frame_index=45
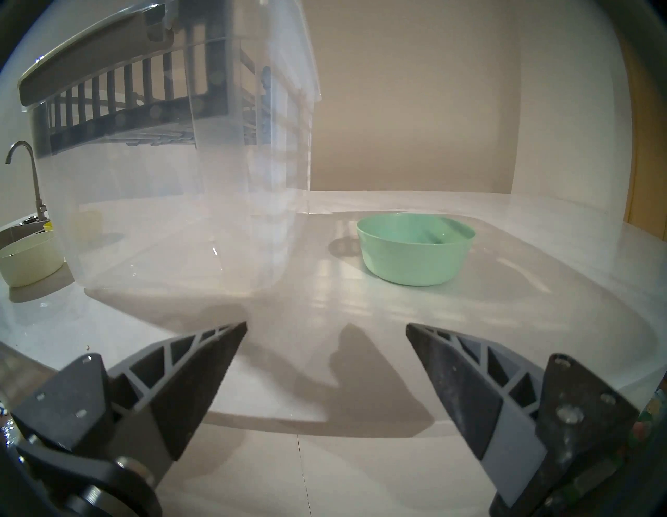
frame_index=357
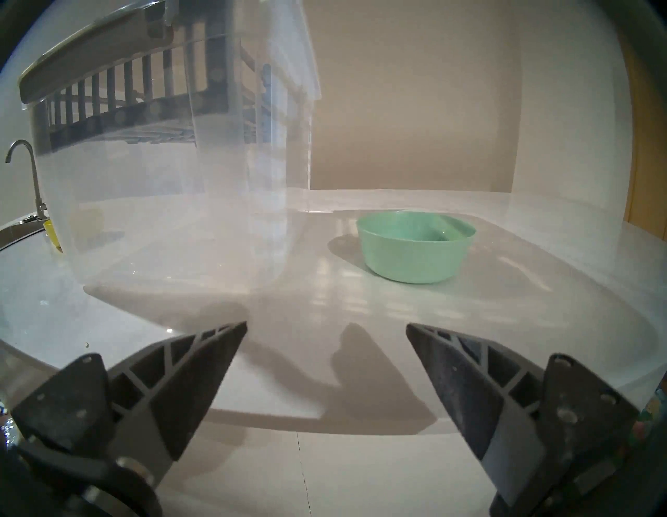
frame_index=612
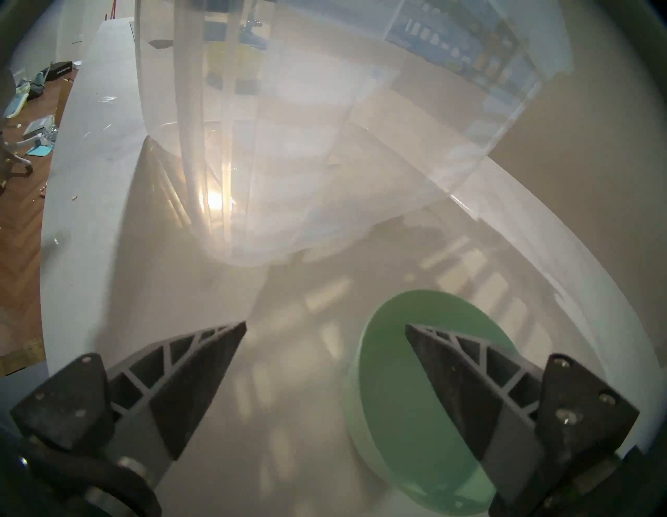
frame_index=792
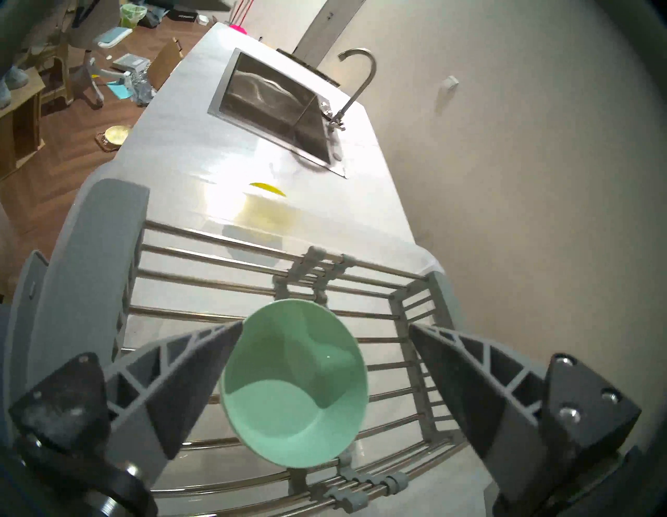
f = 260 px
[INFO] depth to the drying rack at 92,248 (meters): 0.117
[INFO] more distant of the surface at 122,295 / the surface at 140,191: surface at 140,191
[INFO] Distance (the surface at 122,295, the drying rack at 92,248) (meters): 0.031
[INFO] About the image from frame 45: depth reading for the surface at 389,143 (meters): 1.080
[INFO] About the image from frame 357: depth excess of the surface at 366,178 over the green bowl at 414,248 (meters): 0.936
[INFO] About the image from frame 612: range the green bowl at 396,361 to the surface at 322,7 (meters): 0.184
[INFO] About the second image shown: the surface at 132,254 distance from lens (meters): 0.210
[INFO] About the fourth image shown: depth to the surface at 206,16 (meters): 2.676
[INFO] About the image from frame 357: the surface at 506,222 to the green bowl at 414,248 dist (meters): 0.372
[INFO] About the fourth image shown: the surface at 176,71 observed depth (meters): 0.588
